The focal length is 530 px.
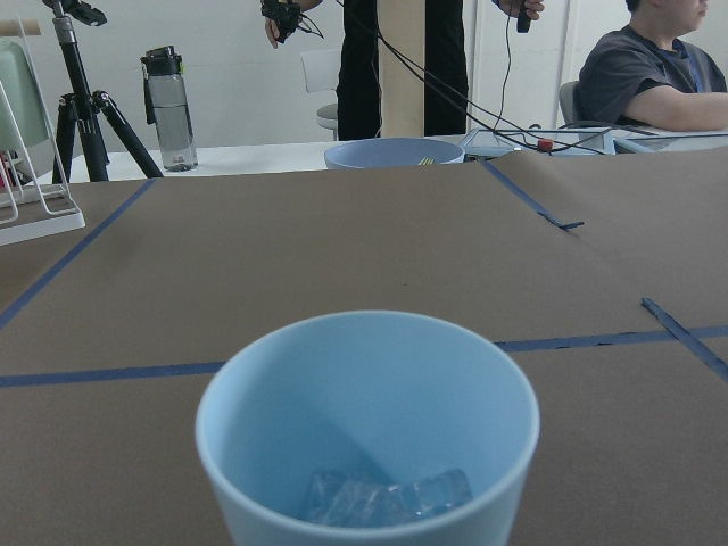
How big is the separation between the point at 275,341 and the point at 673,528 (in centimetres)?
15.7

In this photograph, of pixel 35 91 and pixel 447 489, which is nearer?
pixel 447 489

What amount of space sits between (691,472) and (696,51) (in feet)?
5.389

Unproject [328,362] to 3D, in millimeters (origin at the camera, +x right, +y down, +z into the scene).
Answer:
(-11, 25, 156)

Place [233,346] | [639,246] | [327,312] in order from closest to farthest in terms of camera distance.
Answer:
[233,346] < [327,312] < [639,246]

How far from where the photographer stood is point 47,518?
7.88 inches

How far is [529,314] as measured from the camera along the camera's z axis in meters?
0.322

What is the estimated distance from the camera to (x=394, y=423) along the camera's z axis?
164 mm

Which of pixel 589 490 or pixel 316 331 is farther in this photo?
pixel 589 490

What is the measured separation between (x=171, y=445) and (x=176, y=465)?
14 millimetres

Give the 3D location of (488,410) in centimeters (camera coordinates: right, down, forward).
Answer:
(3.4, 3.7, 14.5)

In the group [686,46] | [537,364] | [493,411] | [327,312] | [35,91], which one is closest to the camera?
[493,411]

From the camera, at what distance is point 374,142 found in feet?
2.679

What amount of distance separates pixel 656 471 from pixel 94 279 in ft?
1.208

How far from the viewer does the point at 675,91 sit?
123.3 cm

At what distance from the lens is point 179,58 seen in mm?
1004

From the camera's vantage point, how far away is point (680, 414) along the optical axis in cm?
23.8

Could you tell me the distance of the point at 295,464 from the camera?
0.157 meters

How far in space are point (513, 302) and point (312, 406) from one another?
21.2 centimetres

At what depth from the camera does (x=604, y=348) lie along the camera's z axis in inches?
11.28

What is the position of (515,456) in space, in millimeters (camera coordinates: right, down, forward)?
(39, 47, 137)

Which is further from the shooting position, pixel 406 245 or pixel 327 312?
pixel 406 245

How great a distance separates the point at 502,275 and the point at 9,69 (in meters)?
0.445
